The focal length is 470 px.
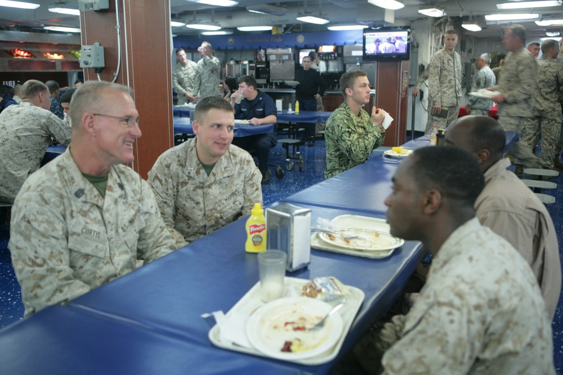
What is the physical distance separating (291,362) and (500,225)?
1056 mm

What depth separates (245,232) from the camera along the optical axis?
2.21 m

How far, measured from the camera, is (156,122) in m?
4.63

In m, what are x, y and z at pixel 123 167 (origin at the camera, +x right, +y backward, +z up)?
(-0.72, -2.14, 0.09)

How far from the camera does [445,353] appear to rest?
1020 mm

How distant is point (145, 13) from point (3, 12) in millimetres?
11336

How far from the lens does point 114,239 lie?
1.94 meters

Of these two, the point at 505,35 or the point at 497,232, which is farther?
the point at 505,35

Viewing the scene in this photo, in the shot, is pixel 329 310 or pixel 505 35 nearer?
pixel 329 310

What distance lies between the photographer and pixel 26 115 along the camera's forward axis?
4.52 m

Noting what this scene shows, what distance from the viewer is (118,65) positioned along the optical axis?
4.29 m

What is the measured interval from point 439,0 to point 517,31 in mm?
6013

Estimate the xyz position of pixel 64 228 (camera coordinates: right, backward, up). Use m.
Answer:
(-0.82, -1.77, -0.15)

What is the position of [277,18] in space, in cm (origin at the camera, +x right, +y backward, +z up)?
(-11, -1389, 499)

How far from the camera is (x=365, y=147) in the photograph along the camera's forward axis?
403cm

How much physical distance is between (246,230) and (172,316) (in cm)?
70

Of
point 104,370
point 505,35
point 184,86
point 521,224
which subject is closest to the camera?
point 104,370

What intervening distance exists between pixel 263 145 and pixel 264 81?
27.8 ft

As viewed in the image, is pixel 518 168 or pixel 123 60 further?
pixel 518 168

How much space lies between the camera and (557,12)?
11.2 metres

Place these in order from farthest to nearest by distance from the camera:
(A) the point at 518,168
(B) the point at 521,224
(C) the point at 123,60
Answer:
1. (A) the point at 518,168
2. (C) the point at 123,60
3. (B) the point at 521,224

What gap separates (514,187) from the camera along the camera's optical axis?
6.18ft

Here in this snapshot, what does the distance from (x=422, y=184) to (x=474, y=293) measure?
0.35 metres
